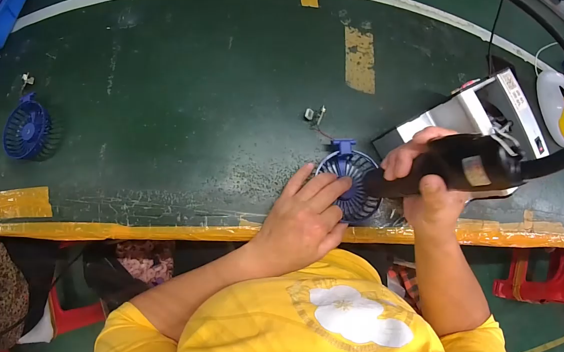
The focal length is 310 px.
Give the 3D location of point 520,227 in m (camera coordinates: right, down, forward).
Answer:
(0.429, 0.064, 0.424)

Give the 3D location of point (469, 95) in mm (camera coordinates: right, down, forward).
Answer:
(198, -97, 279)

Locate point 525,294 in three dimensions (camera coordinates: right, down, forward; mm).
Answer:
(1052, 427, 928)

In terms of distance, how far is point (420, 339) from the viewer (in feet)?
0.775

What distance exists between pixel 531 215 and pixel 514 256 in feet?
2.625

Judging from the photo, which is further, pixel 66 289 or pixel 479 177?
pixel 66 289

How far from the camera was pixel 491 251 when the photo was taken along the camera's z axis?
1014 mm

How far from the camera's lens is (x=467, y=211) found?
413 mm

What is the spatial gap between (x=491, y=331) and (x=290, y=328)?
0.866 feet

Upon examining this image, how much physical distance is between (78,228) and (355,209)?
0.377 meters

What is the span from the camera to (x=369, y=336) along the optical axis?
0.245m

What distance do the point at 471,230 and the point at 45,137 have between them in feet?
2.175

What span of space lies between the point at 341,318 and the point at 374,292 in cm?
6.0

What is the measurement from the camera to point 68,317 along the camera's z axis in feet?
1.902

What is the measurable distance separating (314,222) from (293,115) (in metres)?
0.155

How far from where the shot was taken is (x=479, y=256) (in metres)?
1.020

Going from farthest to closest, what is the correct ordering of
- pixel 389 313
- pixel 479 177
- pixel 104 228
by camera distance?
pixel 104 228
pixel 389 313
pixel 479 177

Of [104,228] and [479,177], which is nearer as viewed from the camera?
[479,177]

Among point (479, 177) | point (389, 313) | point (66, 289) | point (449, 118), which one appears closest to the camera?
point (479, 177)

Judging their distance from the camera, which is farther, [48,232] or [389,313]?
[48,232]

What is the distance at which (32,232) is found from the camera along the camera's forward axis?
1.086 feet

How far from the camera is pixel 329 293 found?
29.0 cm

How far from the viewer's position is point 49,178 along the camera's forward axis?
35.5 cm
